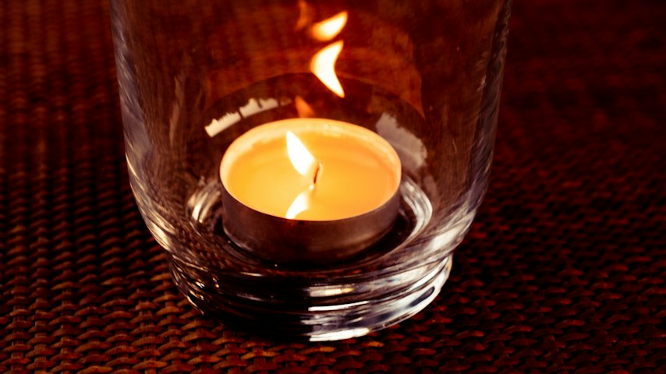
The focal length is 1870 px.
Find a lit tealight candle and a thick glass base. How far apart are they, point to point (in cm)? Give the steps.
Lit tealight candle: at (308, 188), depth ≈ 44.2 cm
Thick glass base: at (312, 301), depth ≈ 42.4 cm
Gap in the image plane ≈ 2.4 cm
Depth gap = 44.2 − 42.4 = 1.8 cm
Distance = √(gap in the image plane² + depth gap²) = √(2.4² + 1.8²) = 3.0 cm
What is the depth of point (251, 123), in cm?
46.3
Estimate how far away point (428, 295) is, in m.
0.439
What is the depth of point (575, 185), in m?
0.493
